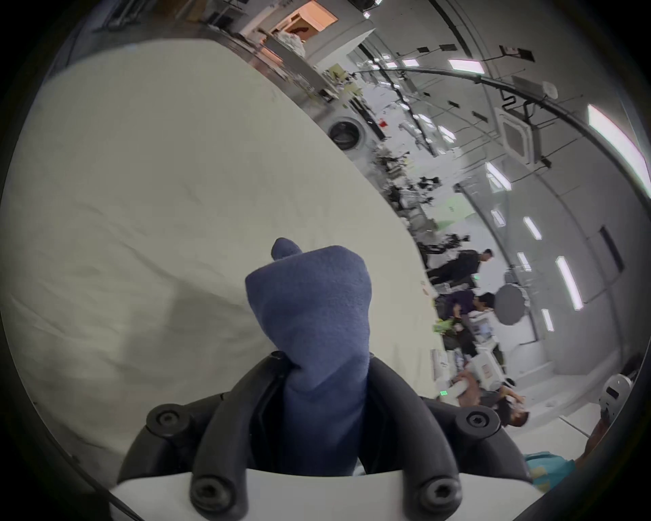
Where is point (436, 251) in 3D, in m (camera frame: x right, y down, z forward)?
(2.699, -0.225, 4.183)

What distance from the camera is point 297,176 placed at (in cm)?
60.7

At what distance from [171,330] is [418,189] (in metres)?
5.536

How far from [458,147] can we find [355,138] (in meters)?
6.550

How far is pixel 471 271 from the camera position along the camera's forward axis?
276.3cm

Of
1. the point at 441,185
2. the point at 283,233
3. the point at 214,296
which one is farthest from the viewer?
the point at 441,185

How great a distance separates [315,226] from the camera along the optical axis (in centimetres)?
56.6

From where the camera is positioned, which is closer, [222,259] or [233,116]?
[222,259]

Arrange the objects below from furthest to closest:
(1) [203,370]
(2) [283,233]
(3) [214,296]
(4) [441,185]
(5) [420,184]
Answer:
1. (4) [441,185]
2. (5) [420,184]
3. (2) [283,233]
4. (3) [214,296]
5. (1) [203,370]

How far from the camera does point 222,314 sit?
0.271 m

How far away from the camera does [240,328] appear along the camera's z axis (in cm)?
28.7

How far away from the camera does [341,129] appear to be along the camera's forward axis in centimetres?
175.9

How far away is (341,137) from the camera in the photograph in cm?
185.1

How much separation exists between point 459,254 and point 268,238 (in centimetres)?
352.0

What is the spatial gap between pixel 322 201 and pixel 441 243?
179.89 inches

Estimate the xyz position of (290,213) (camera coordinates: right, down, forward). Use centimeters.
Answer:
(-9.6, -13.0, 50.4)

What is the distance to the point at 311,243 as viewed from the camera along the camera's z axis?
521 mm

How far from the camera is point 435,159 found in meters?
5.885

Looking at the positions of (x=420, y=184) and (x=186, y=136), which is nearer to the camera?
(x=186, y=136)

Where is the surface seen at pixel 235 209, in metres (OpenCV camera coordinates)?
(-0.190, -0.109, 0.364)

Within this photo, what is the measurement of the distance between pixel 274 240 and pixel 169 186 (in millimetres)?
252

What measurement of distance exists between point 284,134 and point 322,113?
4.318ft
